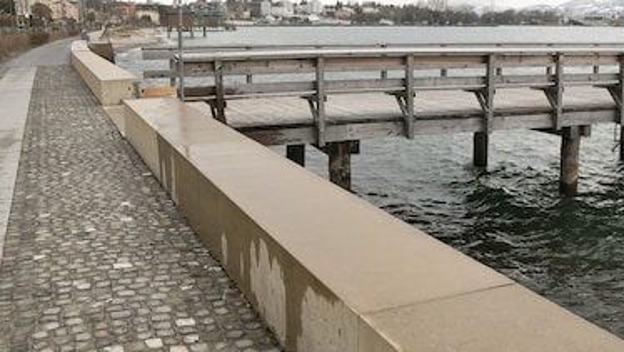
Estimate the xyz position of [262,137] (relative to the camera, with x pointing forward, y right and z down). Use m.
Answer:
(11.03, -0.76, -0.61)

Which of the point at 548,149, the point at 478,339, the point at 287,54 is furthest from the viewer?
the point at 548,149

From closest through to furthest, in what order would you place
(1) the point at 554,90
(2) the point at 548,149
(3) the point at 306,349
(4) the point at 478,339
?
(4) the point at 478,339 < (3) the point at 306,349 < (1) the point at 554,90 < (2) the point at 548,149

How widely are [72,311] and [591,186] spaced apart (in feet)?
41.5

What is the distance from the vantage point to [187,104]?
11.3 meters

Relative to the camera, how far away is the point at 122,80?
14662 millimetres

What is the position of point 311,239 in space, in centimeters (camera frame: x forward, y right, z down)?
(414, 0, 37)

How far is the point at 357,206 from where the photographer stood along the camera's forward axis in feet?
16.4

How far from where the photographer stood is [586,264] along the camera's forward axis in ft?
32.5

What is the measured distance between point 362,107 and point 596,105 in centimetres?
462

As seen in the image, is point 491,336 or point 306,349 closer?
point 491,336

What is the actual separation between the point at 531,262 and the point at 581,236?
1739mm

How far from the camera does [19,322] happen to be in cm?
466

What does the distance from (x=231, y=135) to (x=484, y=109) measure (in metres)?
5.91

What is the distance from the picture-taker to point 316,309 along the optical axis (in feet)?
11.7

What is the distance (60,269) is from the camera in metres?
5.58

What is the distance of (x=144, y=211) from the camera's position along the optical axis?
279 inches

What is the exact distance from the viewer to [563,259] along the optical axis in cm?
1017

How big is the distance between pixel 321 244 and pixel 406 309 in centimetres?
102

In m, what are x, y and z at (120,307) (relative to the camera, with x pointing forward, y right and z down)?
(4.84, -1.27, 0.88)

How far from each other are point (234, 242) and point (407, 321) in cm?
226

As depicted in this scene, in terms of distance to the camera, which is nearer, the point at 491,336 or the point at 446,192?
the point at 491,336

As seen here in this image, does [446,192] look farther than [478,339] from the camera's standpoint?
Yes
